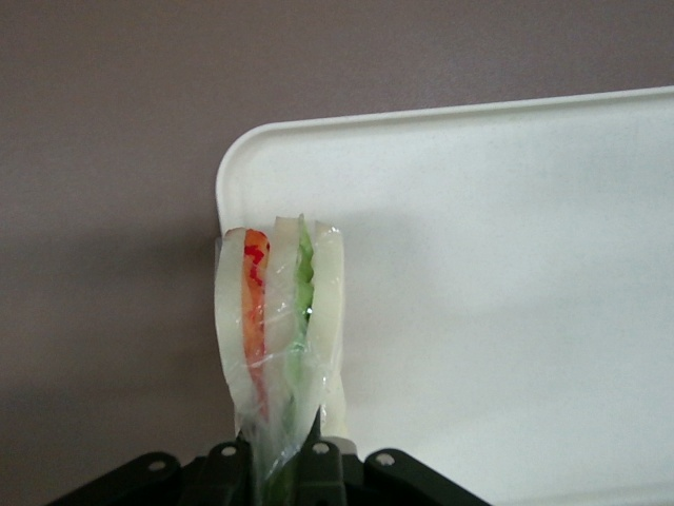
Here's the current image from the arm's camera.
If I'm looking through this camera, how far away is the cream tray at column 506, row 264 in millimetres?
241 millimeters
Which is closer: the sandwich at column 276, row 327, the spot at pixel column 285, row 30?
the sandwich at column 276, row 327
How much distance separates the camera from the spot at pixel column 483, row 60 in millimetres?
226 millimeters
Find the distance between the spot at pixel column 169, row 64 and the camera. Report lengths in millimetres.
217 millimeters
